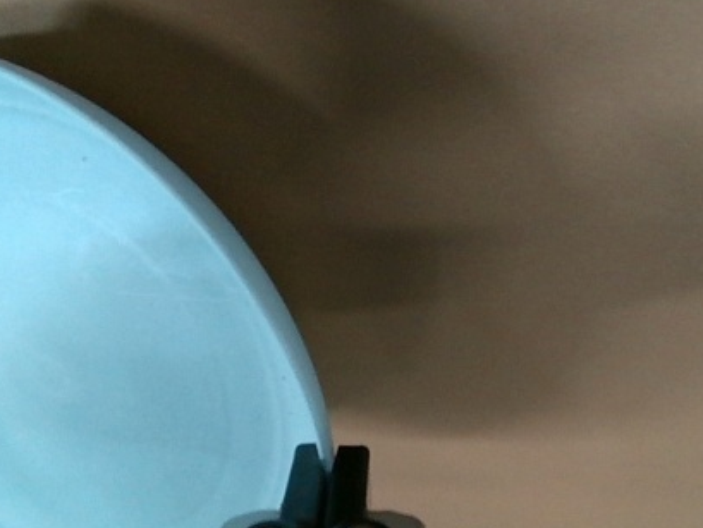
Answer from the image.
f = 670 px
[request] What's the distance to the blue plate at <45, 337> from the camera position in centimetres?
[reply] The blue plate at <45, 337> sits 22.5 cm from the camera.
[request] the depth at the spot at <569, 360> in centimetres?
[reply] The spot at <569, 360> lies at roughly 22.7 cm from the camera.
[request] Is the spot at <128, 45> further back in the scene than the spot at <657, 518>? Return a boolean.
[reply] False
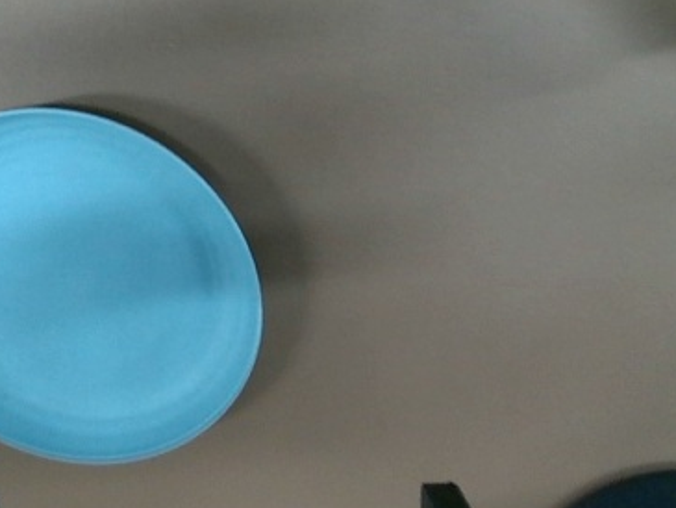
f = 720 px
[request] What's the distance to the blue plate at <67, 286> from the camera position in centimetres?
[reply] The blue plate at <67, 286> sits 37.0 cm from the camera.
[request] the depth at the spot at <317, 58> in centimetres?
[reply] The spot at <317, 58> lies at roughly 32.6 cm from the camera.
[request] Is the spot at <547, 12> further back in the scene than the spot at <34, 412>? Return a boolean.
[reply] False
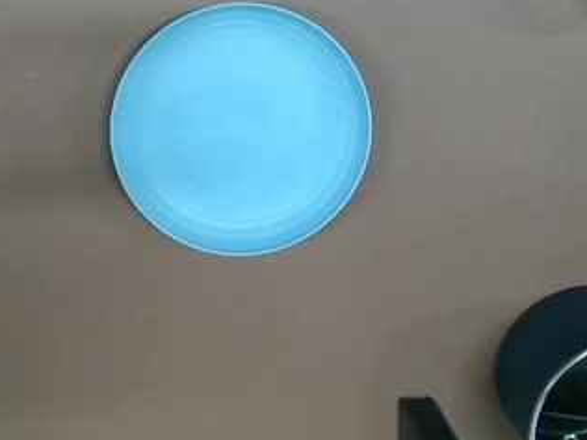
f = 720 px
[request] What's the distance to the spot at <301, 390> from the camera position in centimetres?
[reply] The spot at <301, 390> sits 66.0 cm from the camera.
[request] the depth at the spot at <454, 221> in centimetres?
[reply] The spot at <454, 221> lies at roughly 61.7 cm from the camera.
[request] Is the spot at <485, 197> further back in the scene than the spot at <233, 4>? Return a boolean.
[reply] True
